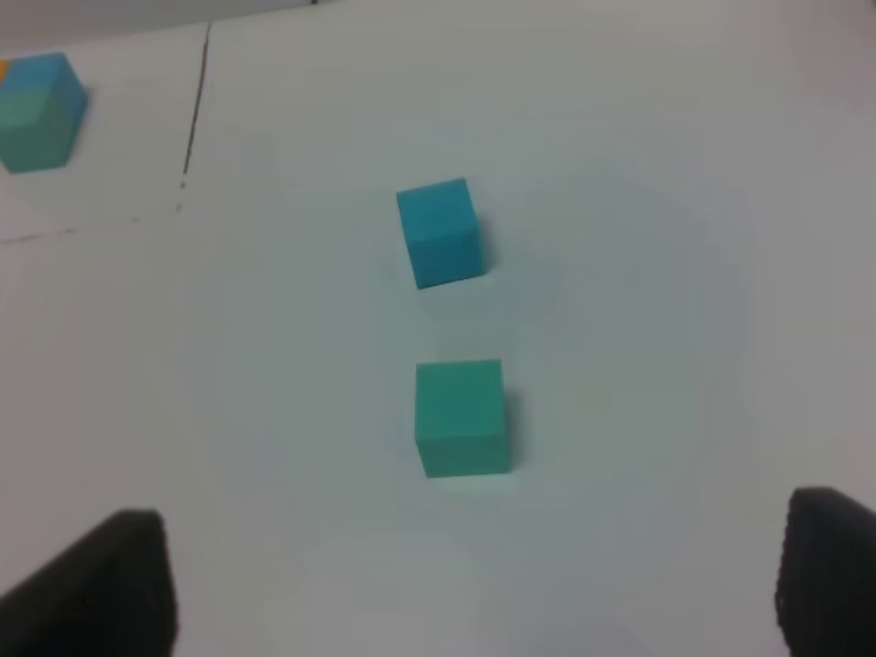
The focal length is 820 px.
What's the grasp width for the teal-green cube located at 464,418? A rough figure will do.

~4 cm

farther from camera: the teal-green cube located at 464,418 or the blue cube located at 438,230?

the blue cube

